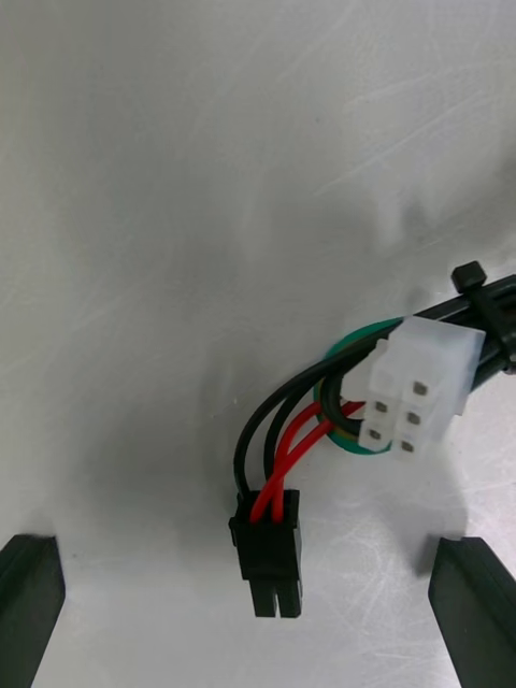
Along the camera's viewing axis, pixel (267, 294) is eight centimetres out.
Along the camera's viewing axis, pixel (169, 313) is eight centimetres out.
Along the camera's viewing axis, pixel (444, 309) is seven centimetres out.
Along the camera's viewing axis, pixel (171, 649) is eleven centimetres out.
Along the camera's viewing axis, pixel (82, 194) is eight centimetres out.
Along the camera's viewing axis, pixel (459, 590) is nine centimetres out.
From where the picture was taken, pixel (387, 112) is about eight centimetres away.
